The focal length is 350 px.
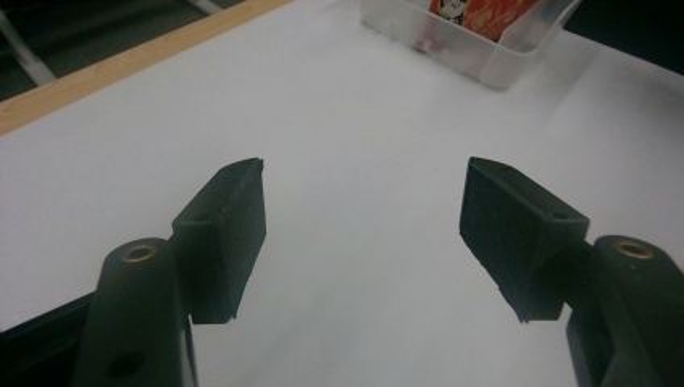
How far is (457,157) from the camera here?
1.072 ft

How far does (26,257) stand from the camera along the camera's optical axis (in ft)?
0.79

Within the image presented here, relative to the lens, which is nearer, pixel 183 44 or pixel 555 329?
pixel 555 329

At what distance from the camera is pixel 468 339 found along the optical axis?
23.0 cm

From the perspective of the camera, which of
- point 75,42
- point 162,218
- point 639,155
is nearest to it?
point 162,218

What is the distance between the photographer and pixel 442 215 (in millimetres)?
287

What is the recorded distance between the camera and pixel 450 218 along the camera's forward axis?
286mm

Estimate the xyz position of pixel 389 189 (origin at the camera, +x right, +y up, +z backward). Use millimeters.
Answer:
(42, 3, -299)

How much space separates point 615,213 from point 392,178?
19.6 cm

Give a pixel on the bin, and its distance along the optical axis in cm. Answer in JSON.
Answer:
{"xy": [476, 44], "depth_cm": 37.0}

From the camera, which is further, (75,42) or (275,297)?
(75,42)

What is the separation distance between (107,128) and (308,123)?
0.18 meters

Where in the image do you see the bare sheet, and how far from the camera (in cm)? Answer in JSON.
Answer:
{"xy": [363, 200], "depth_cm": 29.0}

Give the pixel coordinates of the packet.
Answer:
(479, 13)

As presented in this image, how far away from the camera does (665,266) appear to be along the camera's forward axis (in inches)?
2.54

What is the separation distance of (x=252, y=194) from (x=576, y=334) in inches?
3.09

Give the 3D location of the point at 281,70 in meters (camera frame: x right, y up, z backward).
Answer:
(-0.065, 0.136, -0.386)

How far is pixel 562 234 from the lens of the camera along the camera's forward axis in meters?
0.07

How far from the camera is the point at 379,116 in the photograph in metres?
0.35

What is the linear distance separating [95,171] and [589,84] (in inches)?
20.70
